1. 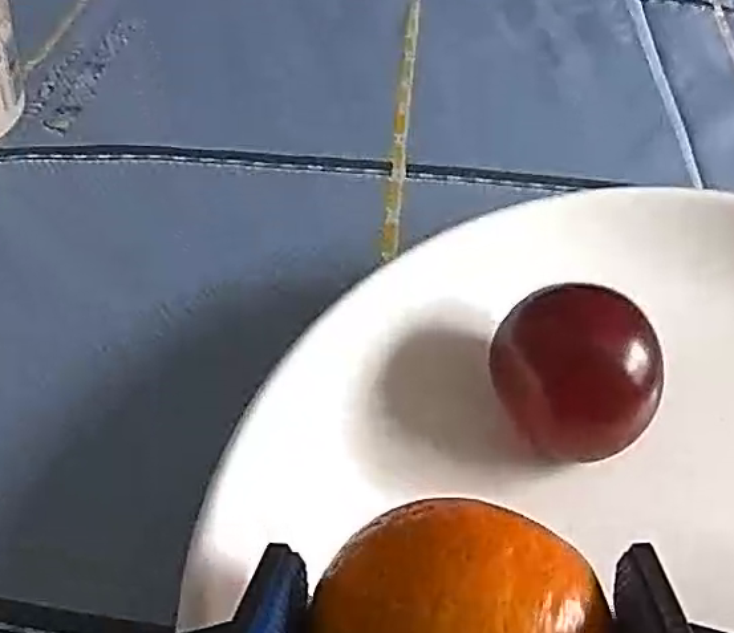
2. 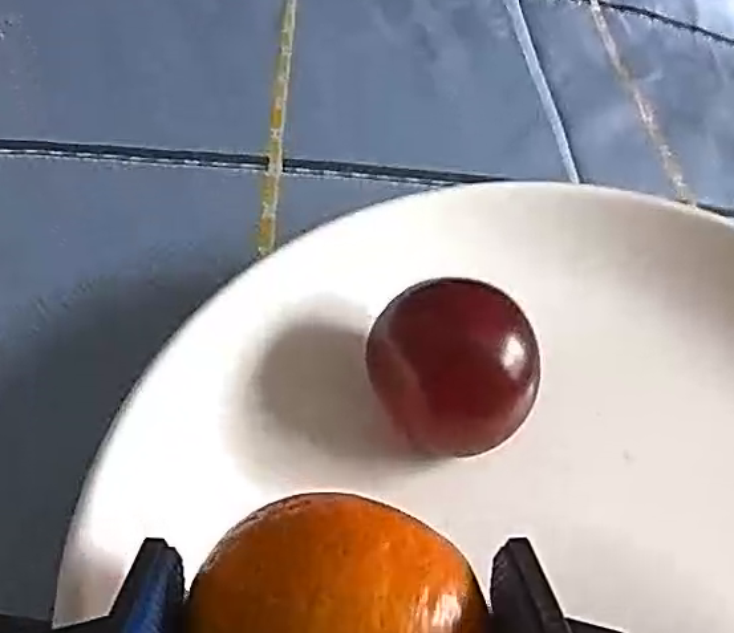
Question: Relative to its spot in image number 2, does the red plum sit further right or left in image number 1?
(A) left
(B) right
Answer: B

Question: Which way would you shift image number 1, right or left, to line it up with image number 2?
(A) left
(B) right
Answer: A

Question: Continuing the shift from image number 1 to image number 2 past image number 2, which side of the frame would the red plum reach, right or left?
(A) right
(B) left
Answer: B

